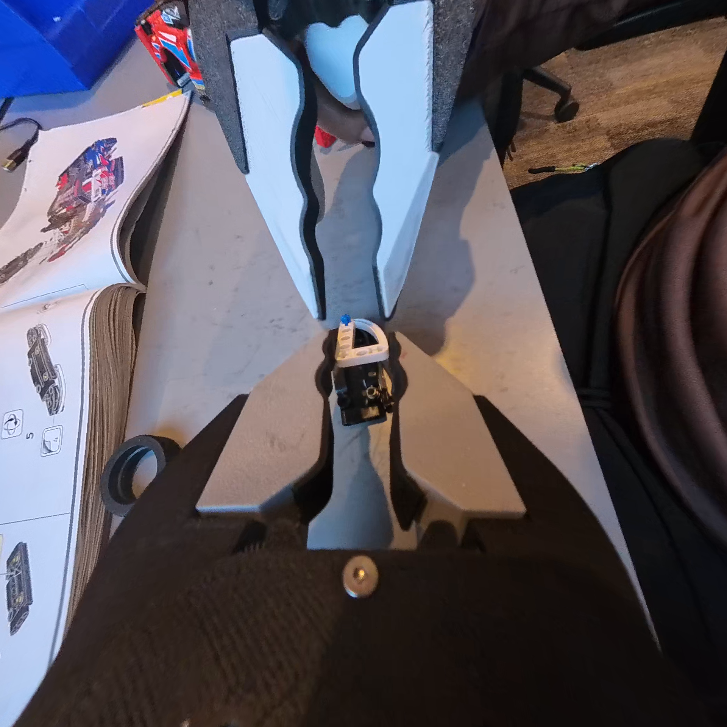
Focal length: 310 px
Query: Tell me the distance from the camera to the point at x=699, y=208. Use cm. Roughly is fine.
Result: 18 cm.
Query: What's the camera depth reading for the point at x=664, y=131 in cm? Roughly is fine.
Result: 97 cm.
Query: Less than 60 cm between the lens and the point at x=688, y=167? Reply YES or NO.
Result: YES.
Query: What's the depth of the point at x=404, y=18 in this frame in cm? Roughly is fine.
Result: 10 cm.
